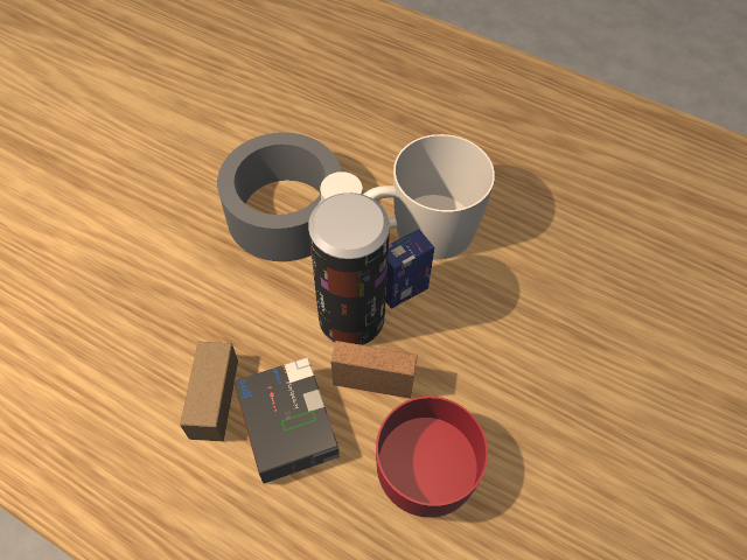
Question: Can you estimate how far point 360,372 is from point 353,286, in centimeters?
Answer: 7.2cm

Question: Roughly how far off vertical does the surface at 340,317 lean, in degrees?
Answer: 0 deg

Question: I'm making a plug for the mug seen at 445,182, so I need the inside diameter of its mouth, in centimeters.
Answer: 7.7cm

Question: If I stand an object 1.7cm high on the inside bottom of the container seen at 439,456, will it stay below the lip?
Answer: yes

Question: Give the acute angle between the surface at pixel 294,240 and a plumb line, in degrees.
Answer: 0 deg

